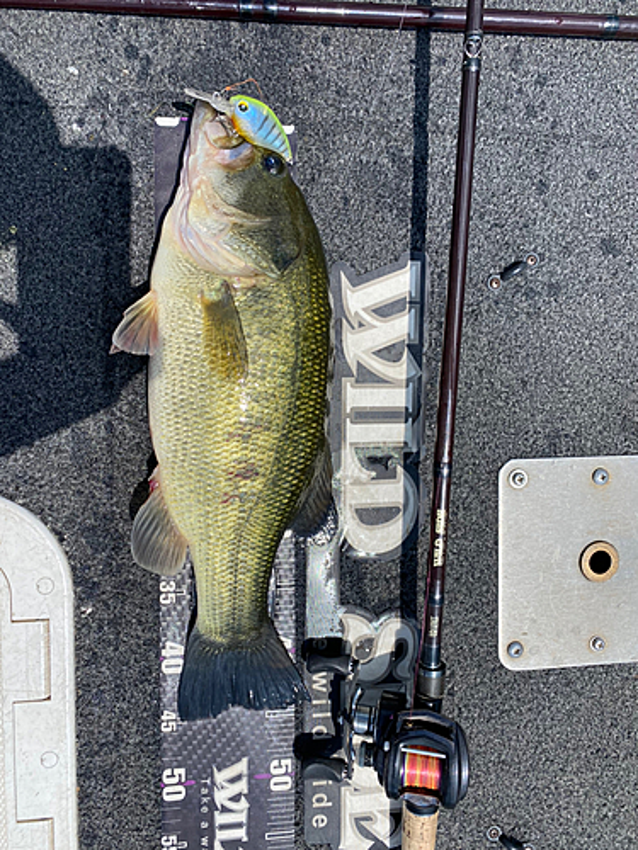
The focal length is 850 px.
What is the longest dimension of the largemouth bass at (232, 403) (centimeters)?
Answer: 42.7 centimeters
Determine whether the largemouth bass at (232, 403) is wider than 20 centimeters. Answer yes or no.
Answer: No
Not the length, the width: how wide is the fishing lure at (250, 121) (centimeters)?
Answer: 2.8 centimeters
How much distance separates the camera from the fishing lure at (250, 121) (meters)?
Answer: 0.605 meters
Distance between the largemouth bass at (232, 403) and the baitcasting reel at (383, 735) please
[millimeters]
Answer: 285 millimeters
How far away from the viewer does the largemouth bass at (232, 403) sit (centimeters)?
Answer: 59.2 centimeters
